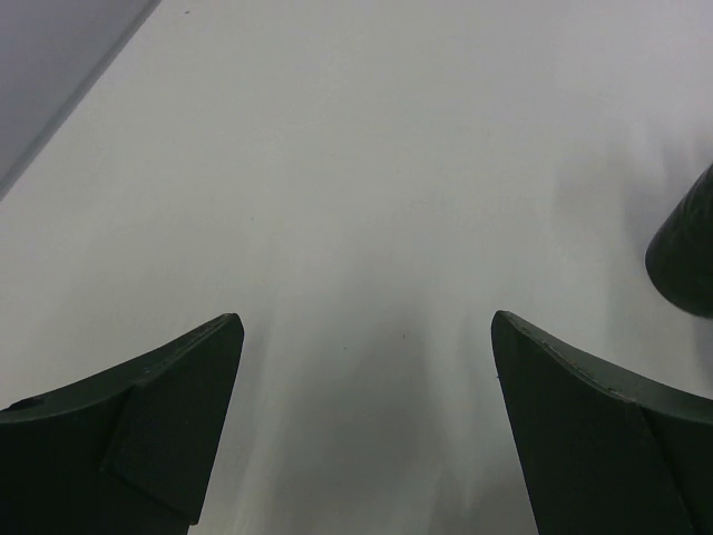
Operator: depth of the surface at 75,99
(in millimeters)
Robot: 266 mm.
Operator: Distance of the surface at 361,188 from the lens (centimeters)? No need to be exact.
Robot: 24 cm.
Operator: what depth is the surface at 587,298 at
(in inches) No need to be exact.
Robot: 8 in.
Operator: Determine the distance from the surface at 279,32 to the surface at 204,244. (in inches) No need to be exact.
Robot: 7 in.
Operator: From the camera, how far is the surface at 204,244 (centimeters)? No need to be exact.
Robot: 22 cm.
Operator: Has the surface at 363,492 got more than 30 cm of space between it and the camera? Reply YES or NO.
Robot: NO.
